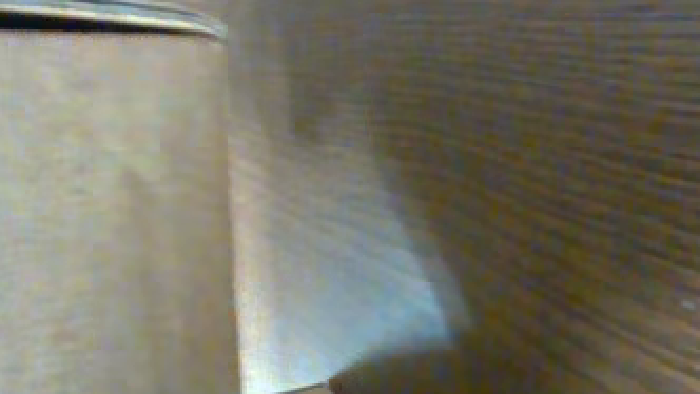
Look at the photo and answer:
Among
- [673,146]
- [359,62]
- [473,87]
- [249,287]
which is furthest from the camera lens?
[249,287]

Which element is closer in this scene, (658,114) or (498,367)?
(658,114)

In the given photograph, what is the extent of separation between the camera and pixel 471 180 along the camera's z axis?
190 millimetres

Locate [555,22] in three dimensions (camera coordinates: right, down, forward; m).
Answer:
(0.046, -0.039, 0.157)

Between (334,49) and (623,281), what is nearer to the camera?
(623,281)

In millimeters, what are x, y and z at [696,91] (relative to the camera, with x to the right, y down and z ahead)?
(64, -19, 127)

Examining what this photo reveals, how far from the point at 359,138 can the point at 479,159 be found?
6.7cm

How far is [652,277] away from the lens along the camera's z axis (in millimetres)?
138

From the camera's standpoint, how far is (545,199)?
6.48 inches

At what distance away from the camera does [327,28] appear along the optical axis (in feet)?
0.84

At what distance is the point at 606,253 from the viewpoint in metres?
0.15

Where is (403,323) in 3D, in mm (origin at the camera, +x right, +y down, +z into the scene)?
(18, 43, 229)

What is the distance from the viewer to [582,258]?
15.5 cm

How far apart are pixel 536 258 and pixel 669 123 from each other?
4.9 cm

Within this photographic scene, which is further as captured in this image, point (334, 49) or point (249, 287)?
point (249, 287)

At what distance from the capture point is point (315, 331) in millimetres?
296

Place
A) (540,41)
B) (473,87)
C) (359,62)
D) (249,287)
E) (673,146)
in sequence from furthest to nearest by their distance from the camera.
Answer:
(249,287) → (359,62) → (473,87) → (540,41) → (673,146)

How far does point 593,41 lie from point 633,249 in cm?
4.5

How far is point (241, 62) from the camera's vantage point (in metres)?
0.35

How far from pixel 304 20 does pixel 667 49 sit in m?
0.17

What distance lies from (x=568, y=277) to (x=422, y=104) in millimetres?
73

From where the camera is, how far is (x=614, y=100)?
14.4 centimetres

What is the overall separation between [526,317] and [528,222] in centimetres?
2.5
